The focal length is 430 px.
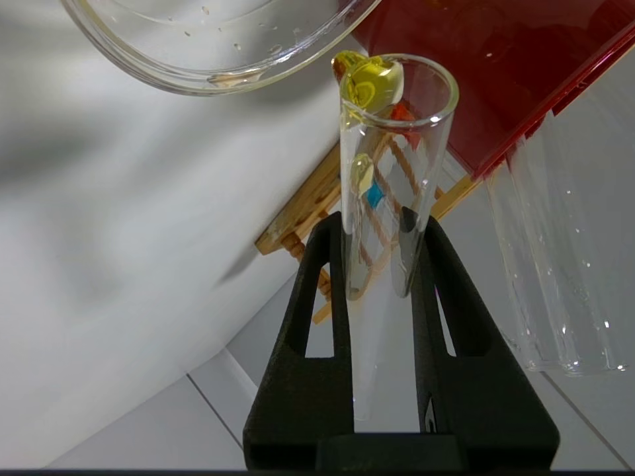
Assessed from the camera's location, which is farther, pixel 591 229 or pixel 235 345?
pixel 235 345

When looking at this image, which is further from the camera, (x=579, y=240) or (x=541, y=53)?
(x=579, y=240)

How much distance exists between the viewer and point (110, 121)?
141 millimetres

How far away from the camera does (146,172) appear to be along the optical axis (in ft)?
0.578

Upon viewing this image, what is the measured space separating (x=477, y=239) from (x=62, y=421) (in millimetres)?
453

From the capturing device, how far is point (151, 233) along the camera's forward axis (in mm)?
222

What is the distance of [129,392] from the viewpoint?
1.667ft

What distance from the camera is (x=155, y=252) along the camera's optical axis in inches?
9.53

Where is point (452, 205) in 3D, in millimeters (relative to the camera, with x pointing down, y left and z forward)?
(-21, -89, 280)

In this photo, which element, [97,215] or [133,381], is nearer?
[97,215]

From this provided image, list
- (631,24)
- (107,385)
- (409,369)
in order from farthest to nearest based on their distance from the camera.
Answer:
(409,369)
(107,385)
(631,24)

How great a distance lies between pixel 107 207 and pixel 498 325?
1.464ft

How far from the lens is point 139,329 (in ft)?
1.106

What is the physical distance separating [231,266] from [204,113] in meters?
0.219

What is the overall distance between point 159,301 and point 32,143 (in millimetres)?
204

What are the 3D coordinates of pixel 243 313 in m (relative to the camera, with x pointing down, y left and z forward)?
(0.104, 0.101, 0.602)

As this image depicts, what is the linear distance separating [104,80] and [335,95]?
0.141 m

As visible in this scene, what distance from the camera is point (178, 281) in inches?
12.22

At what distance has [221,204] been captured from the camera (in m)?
0.254

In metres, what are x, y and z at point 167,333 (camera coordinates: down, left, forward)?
(0.089, 0.139, 0.408)

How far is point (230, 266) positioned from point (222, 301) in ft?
0.320

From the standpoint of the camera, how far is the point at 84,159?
147mm

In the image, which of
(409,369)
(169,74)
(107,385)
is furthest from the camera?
(409,369)
